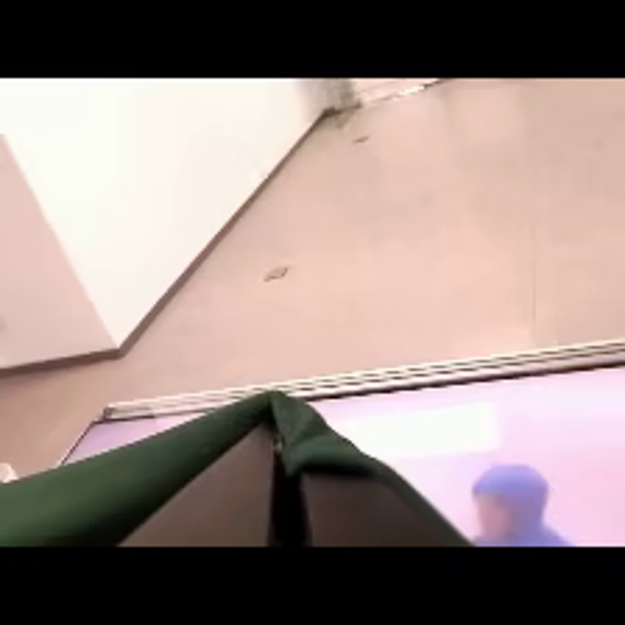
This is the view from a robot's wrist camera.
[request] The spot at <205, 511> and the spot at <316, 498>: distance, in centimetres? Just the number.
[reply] 2.1
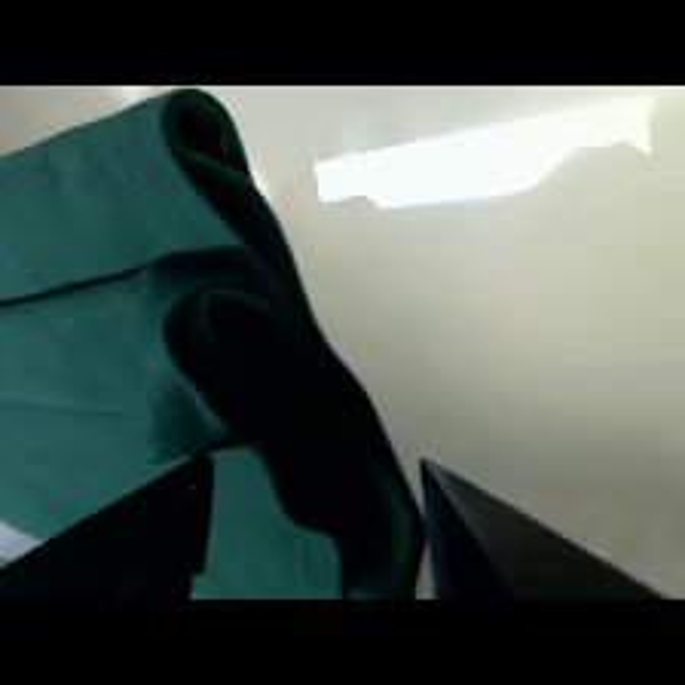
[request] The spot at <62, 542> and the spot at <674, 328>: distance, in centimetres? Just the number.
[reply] 11.8
